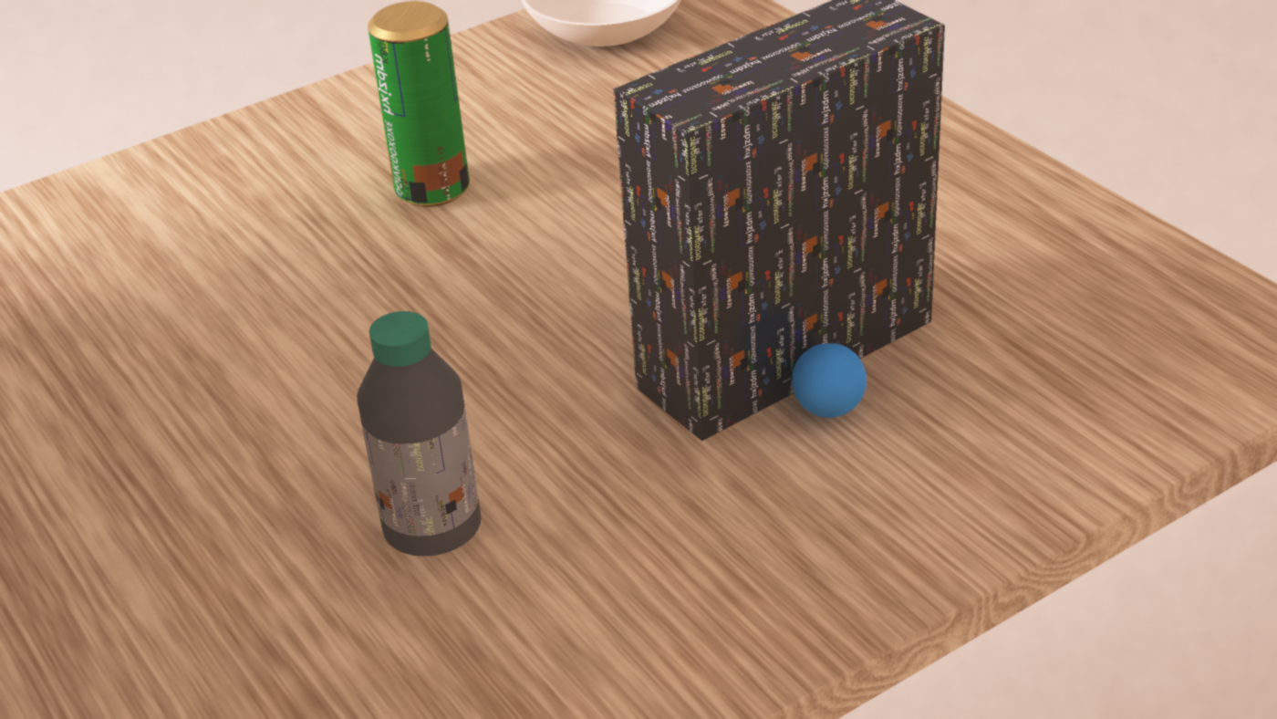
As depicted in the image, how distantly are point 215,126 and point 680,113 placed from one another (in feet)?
1.813

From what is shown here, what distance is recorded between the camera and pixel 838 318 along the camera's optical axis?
1074 mm

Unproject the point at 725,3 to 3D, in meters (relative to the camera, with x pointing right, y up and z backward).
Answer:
(0.071, 0.289, -1.493)

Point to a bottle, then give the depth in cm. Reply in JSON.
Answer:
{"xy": [417, 440], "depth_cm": 94.2}

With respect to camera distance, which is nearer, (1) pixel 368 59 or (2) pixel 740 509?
(2) pixel 740 509

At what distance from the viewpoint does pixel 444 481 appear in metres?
0.964

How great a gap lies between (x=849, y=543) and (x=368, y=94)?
2.008 feet

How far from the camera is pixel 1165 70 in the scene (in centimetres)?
283.6

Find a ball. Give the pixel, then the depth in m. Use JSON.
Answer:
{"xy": [829, 380], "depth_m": 1.035}

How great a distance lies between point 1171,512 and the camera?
3.318 ft

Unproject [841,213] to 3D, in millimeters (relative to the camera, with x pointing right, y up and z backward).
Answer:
(114, 82, -1031)

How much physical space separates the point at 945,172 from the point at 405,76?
0.374 metres

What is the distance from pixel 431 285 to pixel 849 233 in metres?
0.297

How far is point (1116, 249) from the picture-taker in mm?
1182

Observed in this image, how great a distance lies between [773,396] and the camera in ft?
3.517

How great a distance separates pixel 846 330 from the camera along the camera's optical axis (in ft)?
3.556

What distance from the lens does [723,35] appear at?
144.9 centimetres

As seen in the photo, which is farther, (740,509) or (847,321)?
(847,321)

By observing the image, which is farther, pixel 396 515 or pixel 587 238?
pixel 587 238
